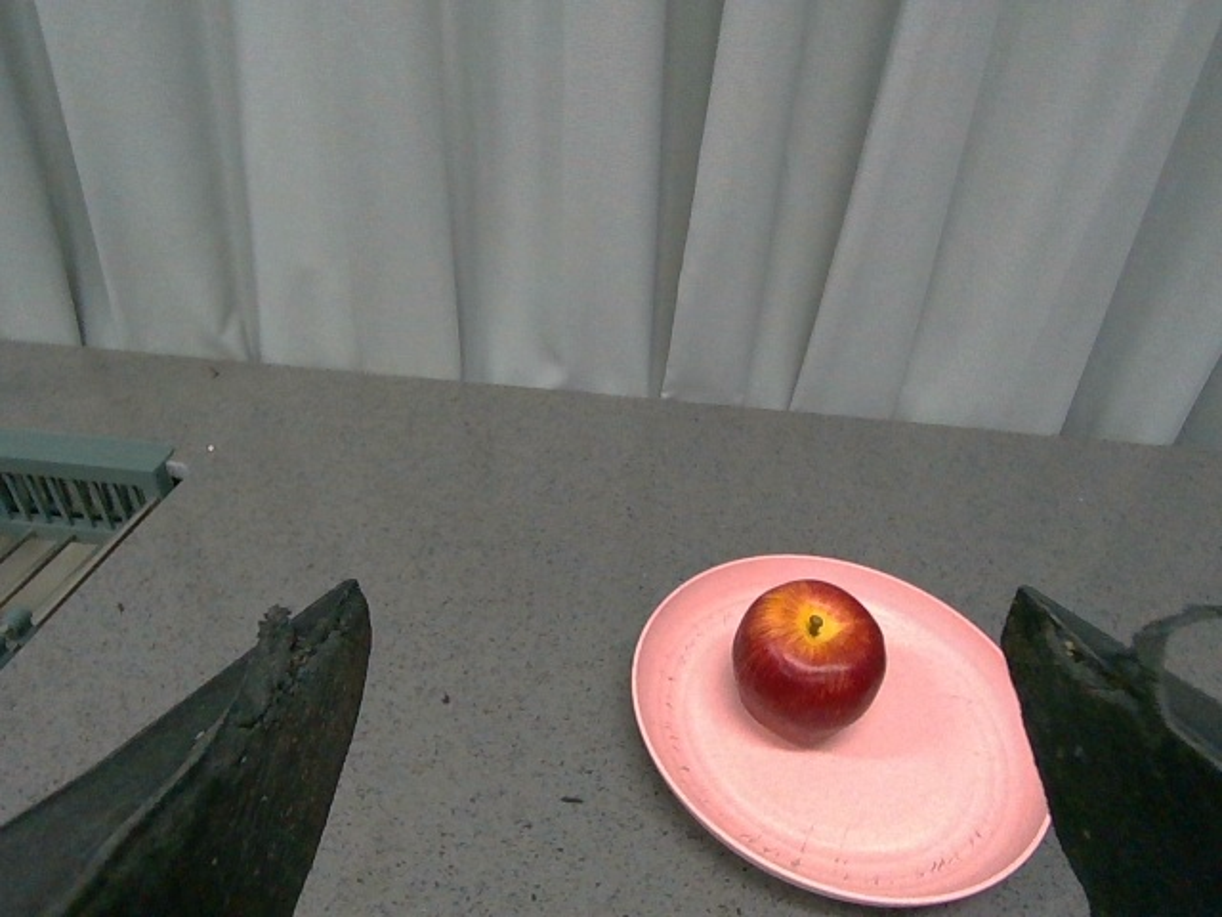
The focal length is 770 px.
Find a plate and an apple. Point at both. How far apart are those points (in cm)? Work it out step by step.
Plate: at (919, 807), depth ≈ 38.9 cm
Apple: at (808, 640), depth ≈ 39.1 cm
Difference in the image plane ≈ 10.3 cm
Depth difference = 39.1 - 38.9 = 0.2 cm
Total distance = √(difference in the image plane² + depth difference²) = √(10.3² + 0.2²) = 10.3 cm
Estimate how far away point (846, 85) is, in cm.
60.0
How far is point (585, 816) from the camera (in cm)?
37.9
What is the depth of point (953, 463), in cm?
69.8
